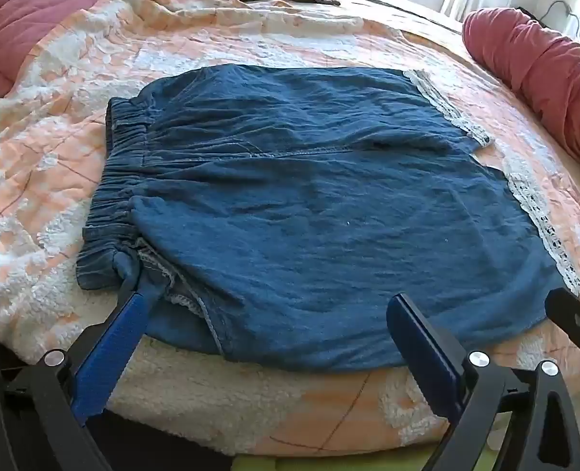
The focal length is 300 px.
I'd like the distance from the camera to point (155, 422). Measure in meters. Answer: 0.138 m.
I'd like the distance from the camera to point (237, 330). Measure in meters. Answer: 0.143 m.
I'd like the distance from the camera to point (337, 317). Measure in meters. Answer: 0.170 m.
